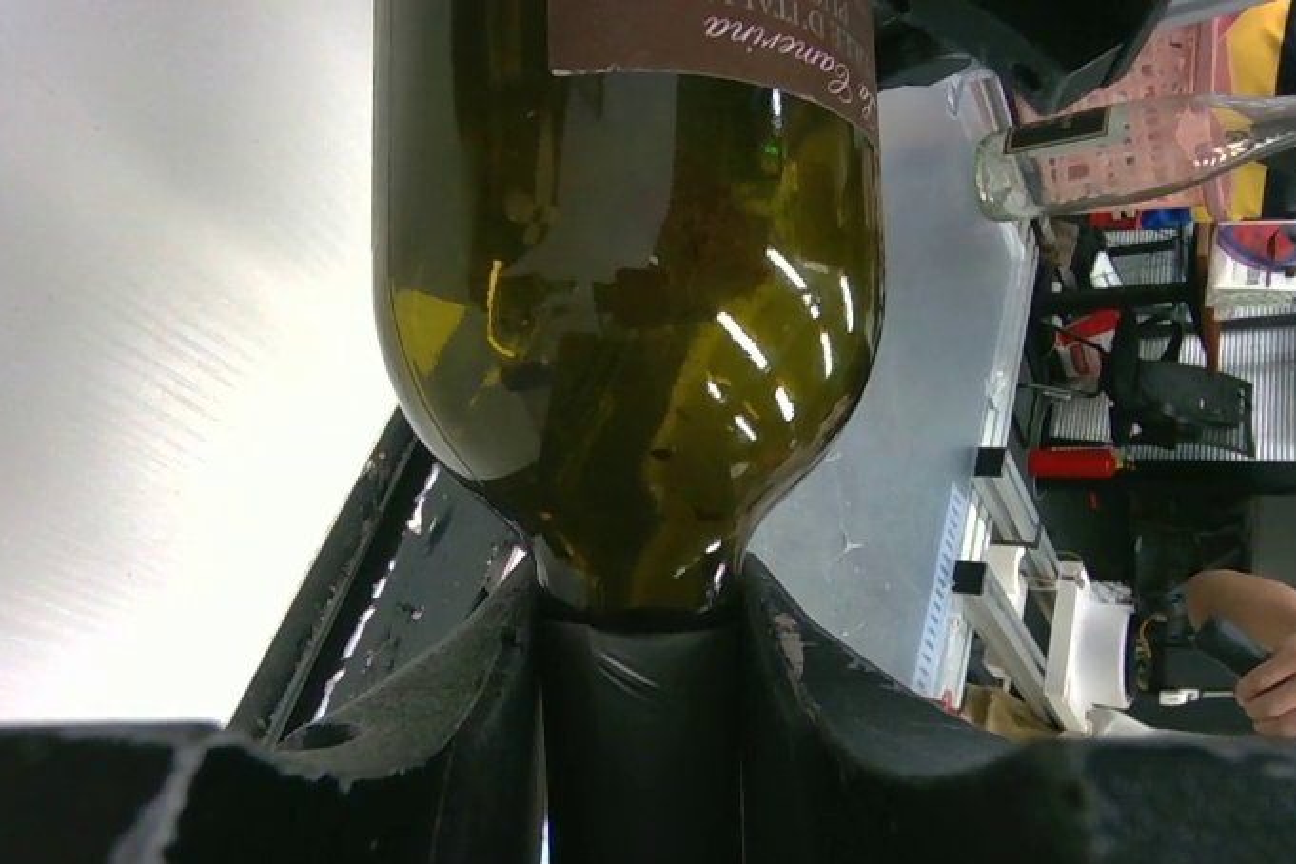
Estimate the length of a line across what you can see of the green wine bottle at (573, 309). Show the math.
True size ≈ 6.6 cm
Edges: (377, 309), (880, 309)
Apparent size = 880 - 377 = 503 px
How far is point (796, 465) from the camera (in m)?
0.110
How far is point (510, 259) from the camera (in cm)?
9.3
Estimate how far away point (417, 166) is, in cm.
9.9
